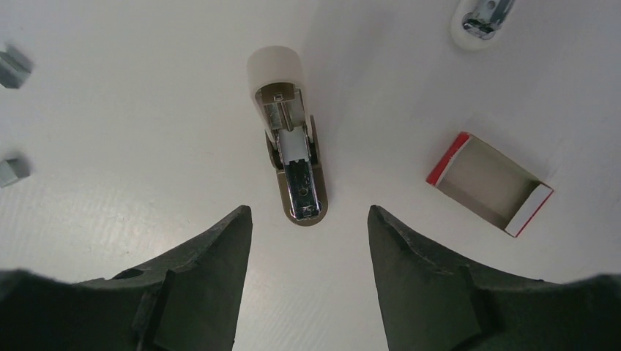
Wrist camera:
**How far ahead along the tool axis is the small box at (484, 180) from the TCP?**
4.0 centimeters

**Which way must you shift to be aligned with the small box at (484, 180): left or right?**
right

